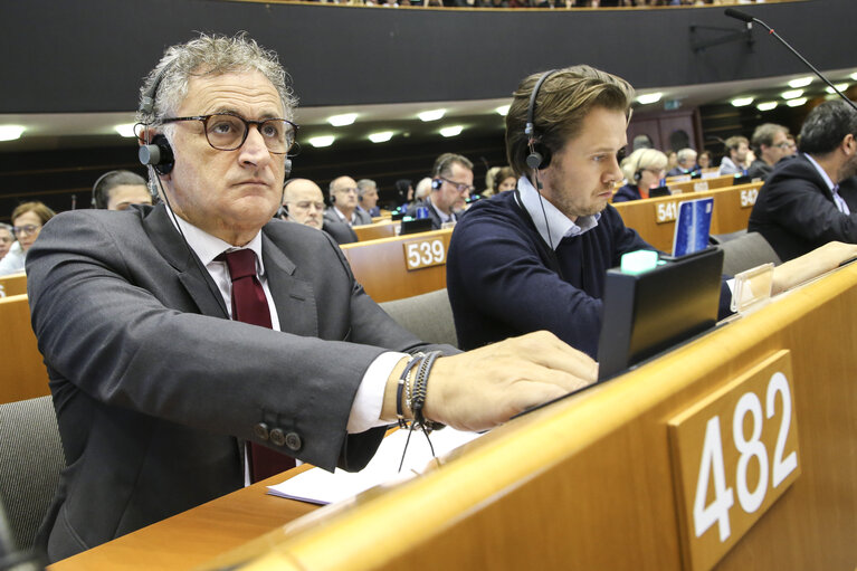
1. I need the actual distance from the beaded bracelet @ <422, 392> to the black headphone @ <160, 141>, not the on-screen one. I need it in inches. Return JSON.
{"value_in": 18.9}
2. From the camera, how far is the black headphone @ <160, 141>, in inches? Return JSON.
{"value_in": 40.3}
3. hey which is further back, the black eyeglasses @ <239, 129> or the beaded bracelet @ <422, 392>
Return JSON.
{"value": "black eyeglasses"}
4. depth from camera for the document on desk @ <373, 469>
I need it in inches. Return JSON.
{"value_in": 33.9}
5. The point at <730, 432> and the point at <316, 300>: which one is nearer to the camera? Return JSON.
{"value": "point at <730, 432>"}
